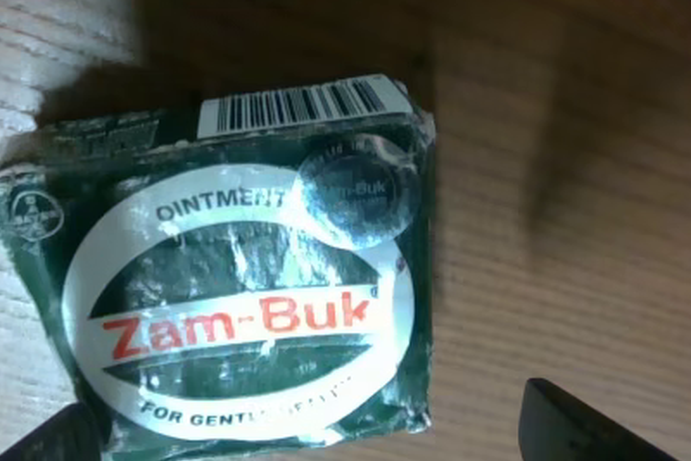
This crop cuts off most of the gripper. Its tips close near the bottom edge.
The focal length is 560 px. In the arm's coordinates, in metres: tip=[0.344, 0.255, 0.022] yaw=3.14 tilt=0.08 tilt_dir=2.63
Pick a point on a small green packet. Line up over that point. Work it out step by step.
Small green packet: at (211, 227)
Going straight down, the gripper lands at: (289, 417)
Offset right in the image ~ -0.011 m
Offset up in the image ~ 0.038 m
Image right, in the arm's axes = (cos(yaw), sin(yaw)) = (cos(3.14), sin(3.14)) = (-1.000, 0.002)
Image up, in the arm's axes = (-sin(yaw), cos(yaw)) = (-0.002, -1.000)
Move = offset right * image right + offset up * image up = -0.011 * (-1.000, 0.002) + 0.038 * (-0.002, -1.000) = (0.011, -0.038) m
New position = tip + move = (0.344, 0.255) + (0.011, -0.038) = (0.355, 0.217) m
Length of the move = sqrt(0.011**2 + (-0.038)**2) = 0.040 m
Lined up before moving (within 0.02 m)? 0.040 >= 0.02, so no
